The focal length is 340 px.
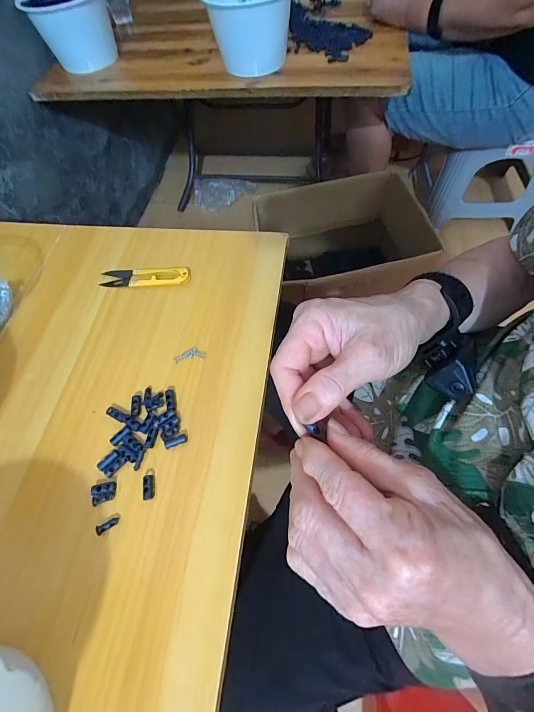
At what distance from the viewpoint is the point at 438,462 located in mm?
272

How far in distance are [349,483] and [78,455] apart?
0.825 feet

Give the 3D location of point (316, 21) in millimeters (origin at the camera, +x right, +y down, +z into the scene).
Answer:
(110, -737, 683)

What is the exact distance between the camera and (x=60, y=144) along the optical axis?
31.67 inches

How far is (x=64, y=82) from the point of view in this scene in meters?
0.726

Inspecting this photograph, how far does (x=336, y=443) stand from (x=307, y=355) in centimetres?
5.5

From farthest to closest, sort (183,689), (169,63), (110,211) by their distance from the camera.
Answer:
(110,211) > (169,63) > (183,689)

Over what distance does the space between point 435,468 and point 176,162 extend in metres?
1.361

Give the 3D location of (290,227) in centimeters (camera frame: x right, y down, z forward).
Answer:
(6.4, -34.0, 87.2)

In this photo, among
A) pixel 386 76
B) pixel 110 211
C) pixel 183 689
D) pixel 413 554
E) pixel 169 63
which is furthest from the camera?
pixel 110 211

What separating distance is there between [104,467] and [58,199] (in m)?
0.798

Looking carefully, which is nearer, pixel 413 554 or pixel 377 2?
pixel 413 554

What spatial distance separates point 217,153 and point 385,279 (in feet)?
3.200

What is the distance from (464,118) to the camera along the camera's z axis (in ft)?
2.298

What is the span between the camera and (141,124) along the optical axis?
3.592ft

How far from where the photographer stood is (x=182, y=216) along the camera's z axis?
117.3 centimetres

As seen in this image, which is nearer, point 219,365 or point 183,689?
point 183,689

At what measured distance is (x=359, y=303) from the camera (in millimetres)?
223

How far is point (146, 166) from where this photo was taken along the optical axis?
1.145 metres

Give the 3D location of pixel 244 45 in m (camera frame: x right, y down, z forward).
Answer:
(-0.047, -0.660, 0.667)

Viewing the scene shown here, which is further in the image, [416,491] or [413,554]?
[416,491]

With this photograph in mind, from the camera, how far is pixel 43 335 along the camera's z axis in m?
0.399

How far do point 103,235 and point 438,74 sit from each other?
0.768m
